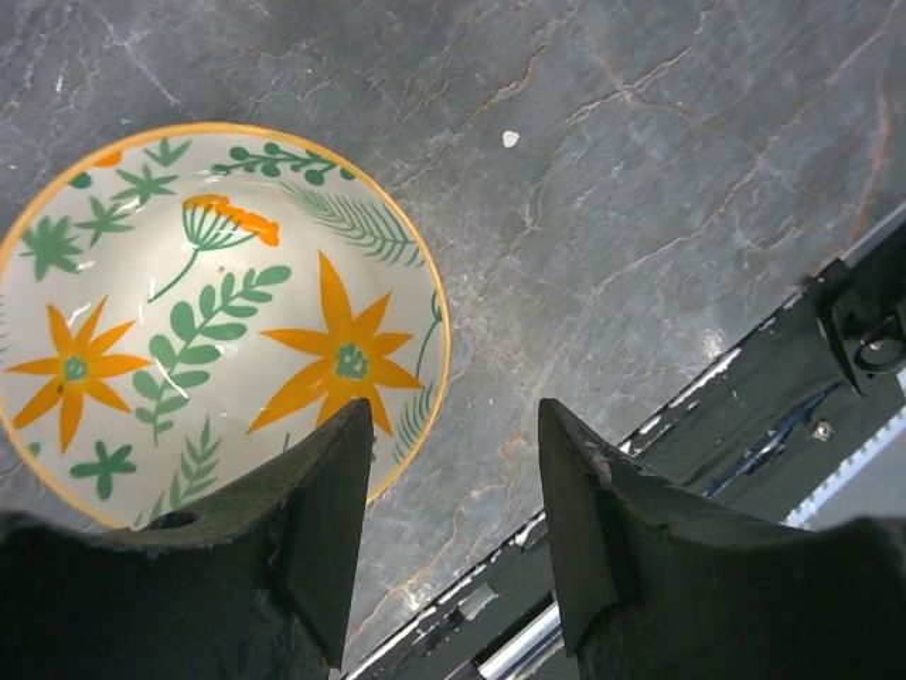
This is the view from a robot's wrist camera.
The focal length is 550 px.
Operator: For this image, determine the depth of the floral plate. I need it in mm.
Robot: 187
